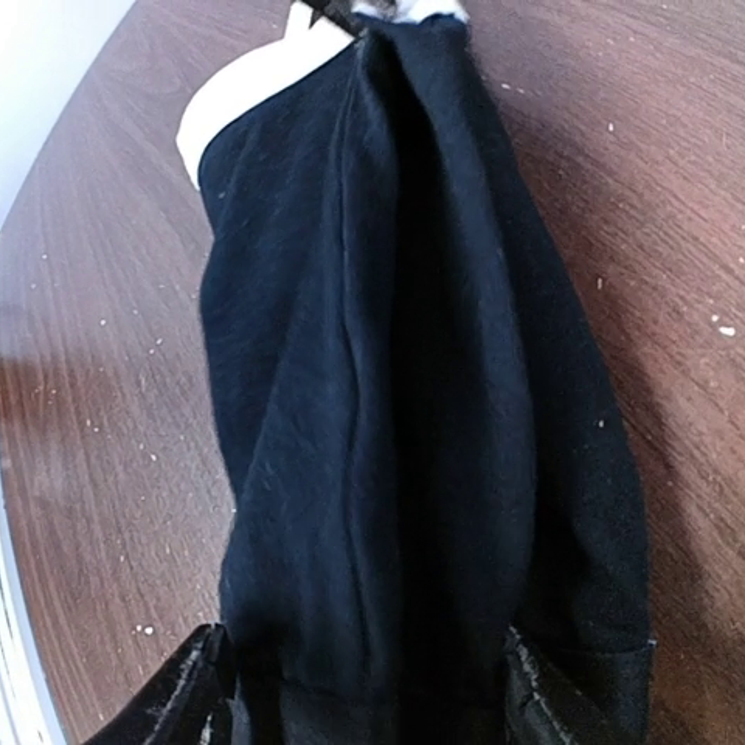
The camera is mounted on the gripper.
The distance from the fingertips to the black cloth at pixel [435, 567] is 2.3 centimeters.
